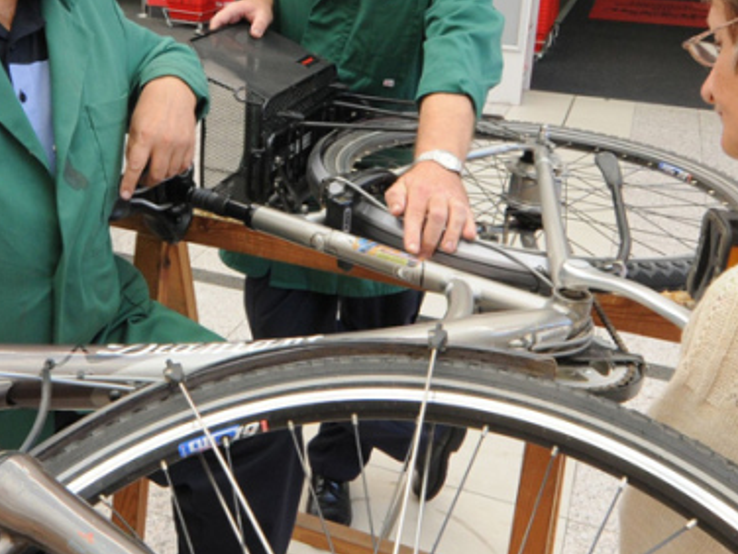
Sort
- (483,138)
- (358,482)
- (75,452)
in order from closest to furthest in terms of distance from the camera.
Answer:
1. (75,452)
2. (483,138)
3. (358,482)

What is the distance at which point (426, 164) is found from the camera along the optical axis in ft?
3.94

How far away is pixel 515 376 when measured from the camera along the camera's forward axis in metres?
0.66

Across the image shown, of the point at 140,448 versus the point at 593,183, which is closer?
the point at 140,448

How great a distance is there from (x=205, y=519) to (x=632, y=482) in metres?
0.81

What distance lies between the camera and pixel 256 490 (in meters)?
1.27

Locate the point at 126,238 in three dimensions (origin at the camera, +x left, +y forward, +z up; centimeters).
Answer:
(104, 376, 17)

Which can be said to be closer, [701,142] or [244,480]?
[244,480]

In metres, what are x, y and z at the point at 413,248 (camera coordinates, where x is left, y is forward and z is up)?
(-0.06, 1.14, 0.04)

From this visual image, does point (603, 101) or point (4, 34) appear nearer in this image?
point (4, 34)

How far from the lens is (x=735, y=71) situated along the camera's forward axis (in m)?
0.85

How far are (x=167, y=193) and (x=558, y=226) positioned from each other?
1.99ft

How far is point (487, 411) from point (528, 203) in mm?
1137

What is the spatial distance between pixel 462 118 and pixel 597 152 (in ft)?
1.64

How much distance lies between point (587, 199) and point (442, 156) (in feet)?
4.88

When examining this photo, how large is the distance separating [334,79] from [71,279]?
697 millimetres

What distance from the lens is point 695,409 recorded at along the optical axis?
0.74 meters

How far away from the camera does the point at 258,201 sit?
4.77ft

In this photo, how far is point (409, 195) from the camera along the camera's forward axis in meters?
1.15

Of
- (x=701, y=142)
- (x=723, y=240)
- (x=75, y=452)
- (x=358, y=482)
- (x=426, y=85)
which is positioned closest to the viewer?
(x=75, y=452)

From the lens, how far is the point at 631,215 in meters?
2.65

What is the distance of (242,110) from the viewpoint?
142cm

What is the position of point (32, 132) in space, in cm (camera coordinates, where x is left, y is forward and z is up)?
(44, 113, 19)
